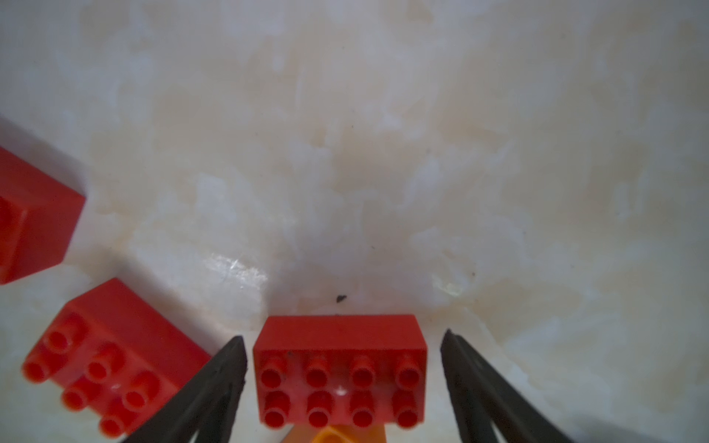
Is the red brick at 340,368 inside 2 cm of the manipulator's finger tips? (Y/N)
Y
